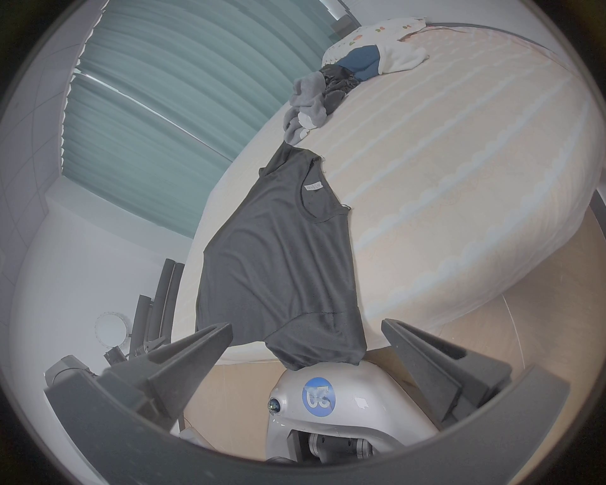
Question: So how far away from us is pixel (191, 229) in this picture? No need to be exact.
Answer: 228 cm

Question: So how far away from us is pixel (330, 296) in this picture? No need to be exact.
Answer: 19 cm

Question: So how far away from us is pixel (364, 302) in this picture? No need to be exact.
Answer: 17 cm

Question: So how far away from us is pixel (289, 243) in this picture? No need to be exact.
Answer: 28 cm

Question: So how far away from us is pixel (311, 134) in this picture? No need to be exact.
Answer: 42 cm

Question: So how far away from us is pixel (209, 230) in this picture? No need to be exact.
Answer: 81 cm

